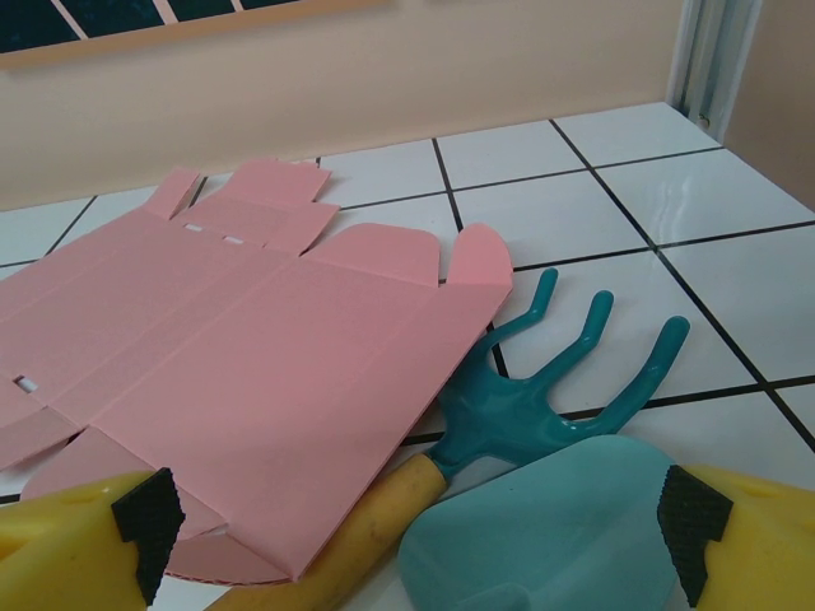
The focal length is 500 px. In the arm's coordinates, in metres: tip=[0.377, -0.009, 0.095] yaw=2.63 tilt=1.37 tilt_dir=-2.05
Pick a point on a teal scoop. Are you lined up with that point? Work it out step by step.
Teal scoop: at (548, 540)
Going straight down, the gripper lands: below the image
Offset right in the image ≈ 0.031 m
Offset up in the image ≈ 0.026 m
Image right, in the arm's axes = (cos(yaw), sin(yaw)) = (cos(2.63), sin(2.63)) = (-0.872, 0.490)
Image up, in the arm's axes = (-sin(yaw), cos(yaw)) = (-0.490, -0.872)
Move = offset right × image right + offset up × image up = 0.031 × (-0.872, 0.490) + 0.026 × (-0.490, -0.872) = (-0.040, -0.007) m
Goal = tip + move = (0.377, -0.009) + (-0.040, -0.007) = (0.337, -0.016) m
Distance to move = √((-0.040)² + (-0.007)²) = 0.041 m
Lined up (within 0.02 m)? 0.041 ≥ 0.02, so no
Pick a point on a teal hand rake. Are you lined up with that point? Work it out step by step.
Teal hand rake: at (502, 415)
Going straight down, the gripper lands: below the image
Offset right in the image ≈ 0.025 m
Offset up in the image ≈ 0.077 m
Image right, in the arm's axes = (cos(yaw), sin(yaw)) = (cos(2.63), sin(2.63)) = (-0.872, 0.490)
Image up, in the arm's axes = (-sin(yaw), cos(yaw)) = (-0.490, -0.872)
Move = offset right × image right + offset up × image up = 0.025 × (-0.872, 0.490) + 0.077 × (-0.490, -0.872) = (-0.060, -0.055) m
Goal = tip + move = (0.377, -0.009) + (-0.060, -0.055) = (0.317, -0.064) m
Distance to move = √((-0.060)² + (-0.055)²) = 0.081 m
Lined up (within 0.02 m)? 0.081 ≥ 0.02, so no
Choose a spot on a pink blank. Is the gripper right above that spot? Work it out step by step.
Pink blank: at (241, 344)
Going straight down, the gripper lands: below the image
Offset right in the image ≈ -0.097 m
Offset up in the image ≈ 0.137 m
Image right, in the arm's axes = (cos(yaw), sin(yaw)) = (cos(2.63), sin(2.63)) = (-0.872, 0.490)
Image up, in the arm's axes = (-sin(yaw), cos(yaw)) = (-0.490, -0.872)
Move = offset right × image right + offset up × image up = -0.097 × (-0.872, 0.490) + 0.137 × (-0.490, -0.872) = (0.017, -0.167) m
Goal = tip + move = (0.377, -0.009) + (0.017, -0.167) = (0.394, -0.176) m
Distance to move = √(0.017² + (-0.167)²) = 0.168 m
Lined up (within 0.02 m)? 0.168 ≥ 0.02, so no
